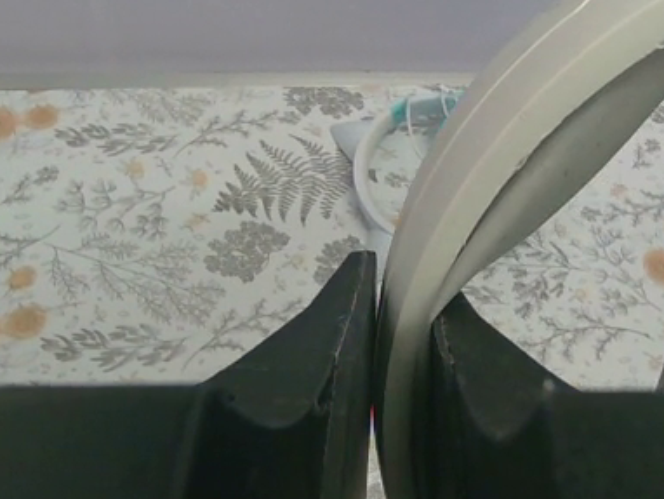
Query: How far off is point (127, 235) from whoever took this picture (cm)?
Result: 61.3 cm
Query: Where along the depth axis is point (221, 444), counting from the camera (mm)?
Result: 42 mm
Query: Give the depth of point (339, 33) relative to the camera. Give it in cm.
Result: 69.1 cm
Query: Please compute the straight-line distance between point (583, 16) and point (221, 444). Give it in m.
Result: 0.085 m
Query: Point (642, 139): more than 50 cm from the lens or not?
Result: Yes
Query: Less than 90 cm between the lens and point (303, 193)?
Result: Yes
